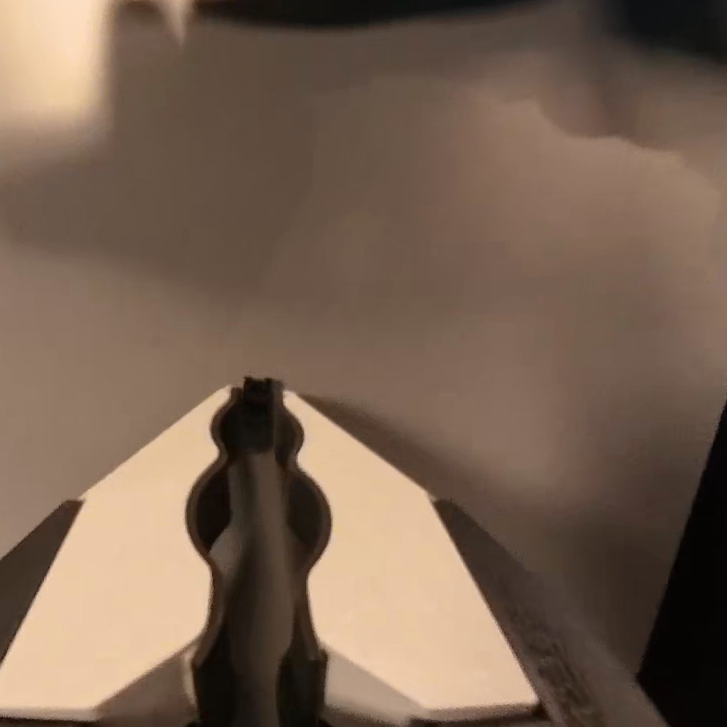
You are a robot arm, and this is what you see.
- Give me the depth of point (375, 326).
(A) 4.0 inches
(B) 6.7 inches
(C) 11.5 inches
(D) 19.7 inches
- B
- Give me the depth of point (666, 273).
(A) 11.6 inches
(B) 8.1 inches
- B
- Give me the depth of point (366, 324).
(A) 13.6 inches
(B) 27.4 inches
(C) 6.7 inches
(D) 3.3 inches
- C
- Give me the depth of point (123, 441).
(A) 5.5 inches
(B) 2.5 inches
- A
